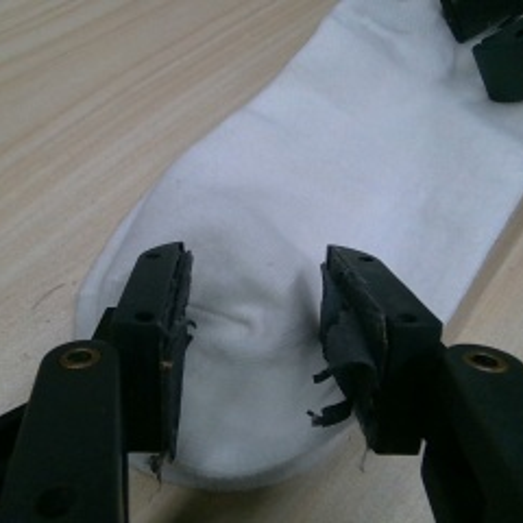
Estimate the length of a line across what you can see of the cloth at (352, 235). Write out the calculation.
Real size ≈ 7.5 cm
Edges: (227, 119), (446, 322)
Size in the image = sqrt((446 - 227)^2 + (322 - 119)^2) = 299 px
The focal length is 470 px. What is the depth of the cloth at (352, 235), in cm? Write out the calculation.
Depth = focal length * real size / size in the image = 470 * 7.5 / 299 = 11.8 cm
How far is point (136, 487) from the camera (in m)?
0.09
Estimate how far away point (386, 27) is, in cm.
16.0
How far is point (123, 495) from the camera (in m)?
0.05
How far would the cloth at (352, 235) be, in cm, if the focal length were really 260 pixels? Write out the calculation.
Depth = focal length * real size / size in the image = 260 * 7.5 / 299 = 6.5 cm
